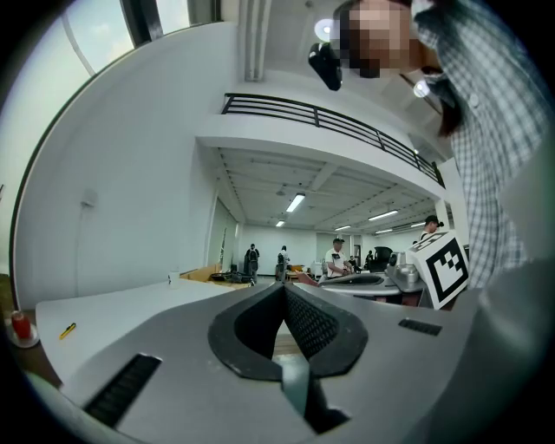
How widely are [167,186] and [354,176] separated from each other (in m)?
3.027

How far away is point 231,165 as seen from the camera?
2.319 metres

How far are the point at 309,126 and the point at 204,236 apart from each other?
2.375 m

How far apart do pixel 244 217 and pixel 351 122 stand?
14.524 feet

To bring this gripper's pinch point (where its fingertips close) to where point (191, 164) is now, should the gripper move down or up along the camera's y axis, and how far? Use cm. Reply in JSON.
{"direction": "up", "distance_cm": 75.5}

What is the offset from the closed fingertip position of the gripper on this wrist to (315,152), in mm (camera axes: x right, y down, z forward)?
(454, -950, 1450)

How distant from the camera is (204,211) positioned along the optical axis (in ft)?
6.470

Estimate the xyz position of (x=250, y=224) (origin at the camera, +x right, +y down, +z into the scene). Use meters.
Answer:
(-1.169, 0.121, 5.147)

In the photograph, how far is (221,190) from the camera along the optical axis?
112.96 inches

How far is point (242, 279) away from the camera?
2246 millimetres

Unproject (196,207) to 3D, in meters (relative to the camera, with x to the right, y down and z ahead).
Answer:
(-1.187, -0.193, 1.691)

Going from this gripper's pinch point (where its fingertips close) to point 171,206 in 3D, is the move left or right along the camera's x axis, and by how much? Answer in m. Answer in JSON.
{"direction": "left", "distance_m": 1.111}

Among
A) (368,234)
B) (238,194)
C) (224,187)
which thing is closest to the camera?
(224,187)

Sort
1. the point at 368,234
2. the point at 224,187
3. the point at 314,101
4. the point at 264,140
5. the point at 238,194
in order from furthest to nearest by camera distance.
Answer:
the point at 368,234, the point at 238,194, the point at 224,187, the point at 314,101, the point at 264,140

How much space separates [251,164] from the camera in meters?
2.282

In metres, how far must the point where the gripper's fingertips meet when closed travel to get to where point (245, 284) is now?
2.448

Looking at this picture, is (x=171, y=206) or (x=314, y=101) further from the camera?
(x=314, y=101)

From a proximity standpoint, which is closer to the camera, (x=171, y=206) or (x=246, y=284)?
(x=171, y=206)

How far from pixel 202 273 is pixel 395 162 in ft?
12.592

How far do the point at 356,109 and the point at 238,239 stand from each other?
5390 millimetres

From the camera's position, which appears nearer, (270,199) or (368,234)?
(270,199)

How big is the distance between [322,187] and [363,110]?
2.092 metres

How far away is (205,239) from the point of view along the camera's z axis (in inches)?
82.27

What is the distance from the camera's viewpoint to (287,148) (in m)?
1.548

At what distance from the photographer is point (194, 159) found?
4.657 ft

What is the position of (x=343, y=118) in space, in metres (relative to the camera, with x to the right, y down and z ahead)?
(1.242, -1.993, 2.007)

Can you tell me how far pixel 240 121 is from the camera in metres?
1.441
